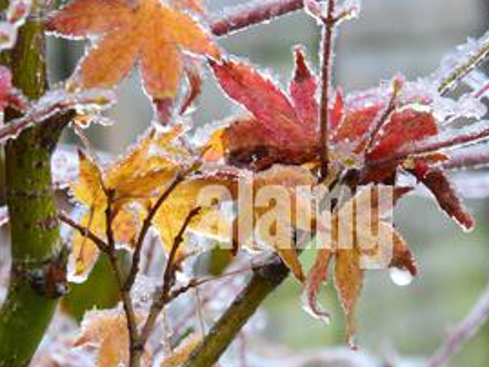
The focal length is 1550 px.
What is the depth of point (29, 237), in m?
0.399
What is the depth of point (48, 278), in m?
0.398
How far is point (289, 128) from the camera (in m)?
0.417
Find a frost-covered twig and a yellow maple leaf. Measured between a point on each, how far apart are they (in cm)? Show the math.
Frost-covered twig: at (455, 340), depth ≈ 66.9 cm
Yellow maple leaf: at (139, 197), depth ≈ 41.3 cm
Difference in the image plane ≈ 12.4 cm
Depth difference = 66.9 - 41.3 = 25.6 cm
Distance = sqrt(difference in the image plane^2 + depth difference^2) = sqrt(12.4^2 + 25.6^2) = 28.4 cm
